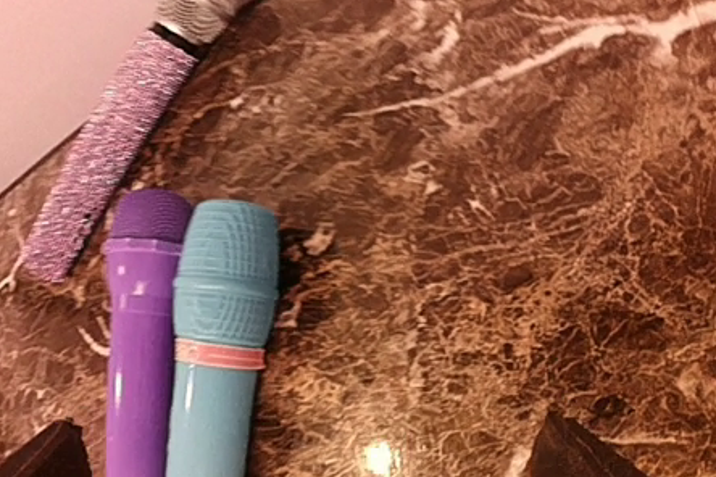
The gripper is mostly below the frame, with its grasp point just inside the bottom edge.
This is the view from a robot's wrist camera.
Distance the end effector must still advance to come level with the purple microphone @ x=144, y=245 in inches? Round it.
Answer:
I'd say 6 in.
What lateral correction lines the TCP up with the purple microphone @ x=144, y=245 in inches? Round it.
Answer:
3 in to the left or so.
